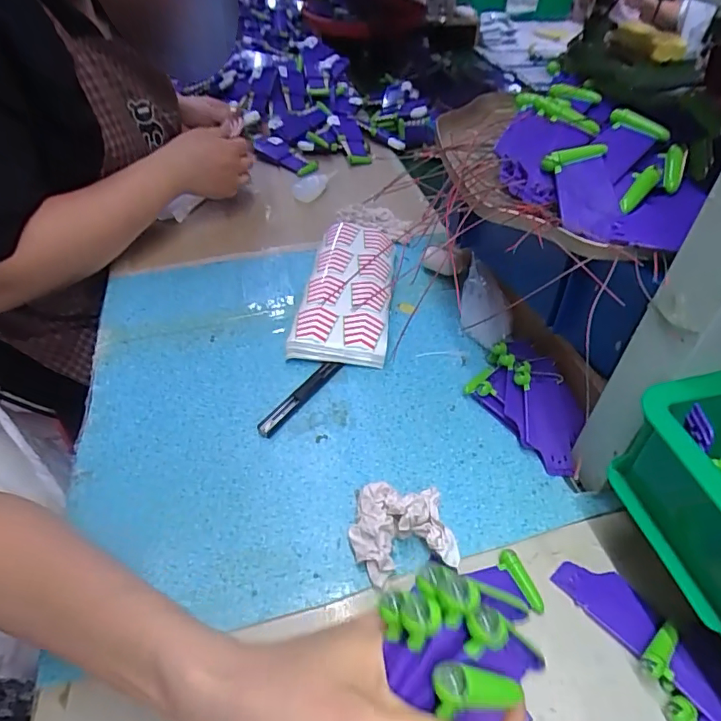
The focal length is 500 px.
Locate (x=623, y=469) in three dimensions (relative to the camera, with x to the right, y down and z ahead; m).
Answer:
(0.175, 0.072, 0.332)

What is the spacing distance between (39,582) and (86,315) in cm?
46.2

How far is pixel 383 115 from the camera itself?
0.936 metres

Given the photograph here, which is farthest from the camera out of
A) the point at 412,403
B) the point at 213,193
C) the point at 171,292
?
the point at 213,193

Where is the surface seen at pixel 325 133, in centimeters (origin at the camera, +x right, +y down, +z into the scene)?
(-5.7, -37.6, 83.1)

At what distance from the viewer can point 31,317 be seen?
62.6 cm

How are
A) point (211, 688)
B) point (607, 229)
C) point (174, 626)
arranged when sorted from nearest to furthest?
1. point (211, 688)
2. point (174, 626)
3. point (607, 229)

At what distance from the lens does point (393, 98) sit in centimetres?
97.1

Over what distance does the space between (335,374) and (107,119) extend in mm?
383

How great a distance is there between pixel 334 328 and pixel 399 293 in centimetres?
10.5

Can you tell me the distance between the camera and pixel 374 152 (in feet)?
2.778

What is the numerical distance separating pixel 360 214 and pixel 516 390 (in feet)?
1.064

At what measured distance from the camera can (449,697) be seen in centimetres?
16.9

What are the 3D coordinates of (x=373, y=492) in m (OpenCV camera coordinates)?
(0.010, 0.099, 0.376)

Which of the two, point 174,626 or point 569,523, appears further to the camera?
point 569,523

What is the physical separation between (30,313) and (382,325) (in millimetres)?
451

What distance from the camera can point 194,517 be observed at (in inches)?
15.38

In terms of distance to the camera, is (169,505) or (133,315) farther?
(133,315)

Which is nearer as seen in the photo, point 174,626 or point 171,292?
point 174,626

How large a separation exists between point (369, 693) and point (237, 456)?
0.913 ft

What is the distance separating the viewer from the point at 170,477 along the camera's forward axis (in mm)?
415

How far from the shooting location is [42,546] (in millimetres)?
266

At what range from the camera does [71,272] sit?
2.070 ft
